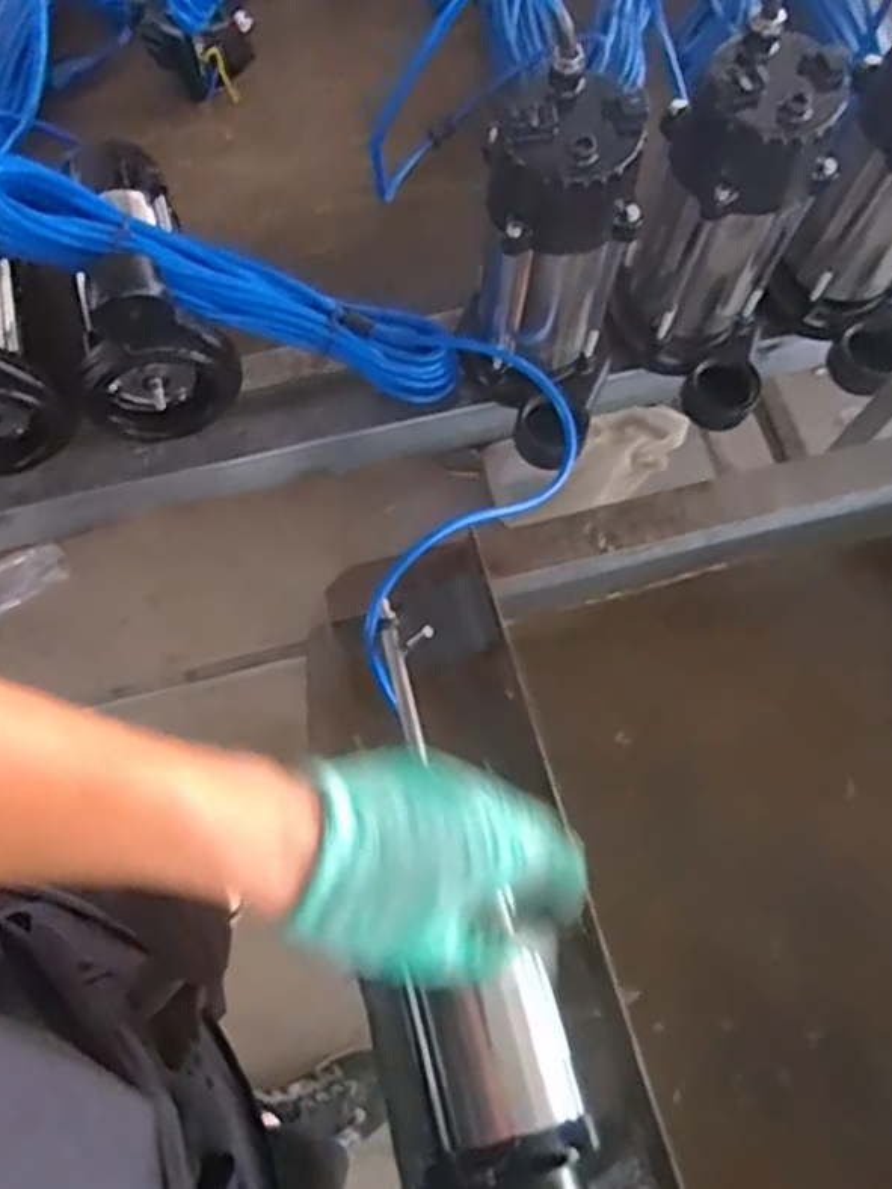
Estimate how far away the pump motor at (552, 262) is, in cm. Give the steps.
Opposite edges: (581, 54), (528, 462)
True size ~ 28.8 cm
Apparent size = sqrt((581 - 528)**2 + (462 - 54)**2) = 411 px
Focal length ~ 870 px
Depth = focal length * true size / apparent size = 870 * 28.8 / 411 = 61.0 cm
